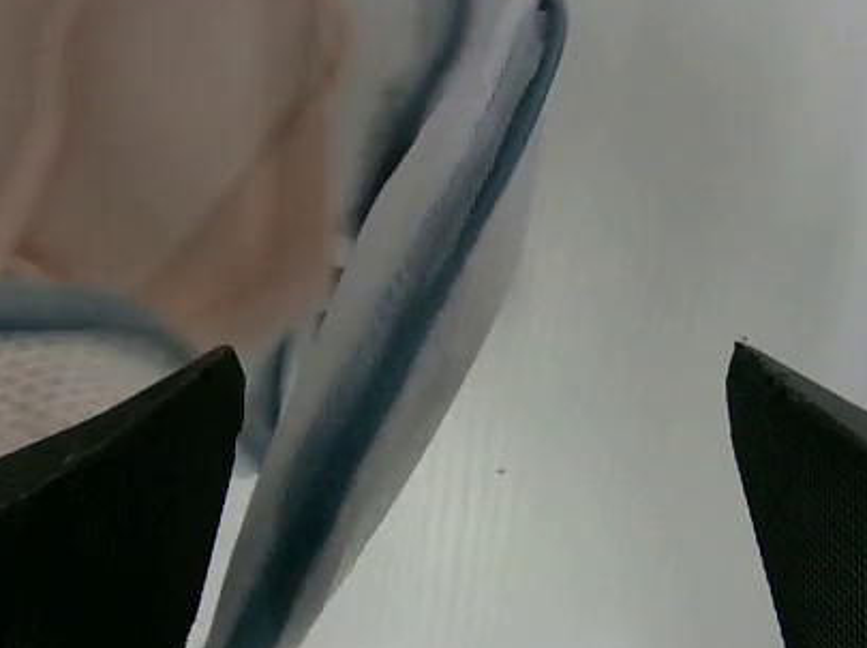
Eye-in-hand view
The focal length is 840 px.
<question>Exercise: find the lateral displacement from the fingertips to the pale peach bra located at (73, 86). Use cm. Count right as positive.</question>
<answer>-11.1</answer>
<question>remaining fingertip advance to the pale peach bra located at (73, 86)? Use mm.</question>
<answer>100</answer>
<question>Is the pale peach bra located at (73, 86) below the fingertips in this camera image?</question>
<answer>no</answer>
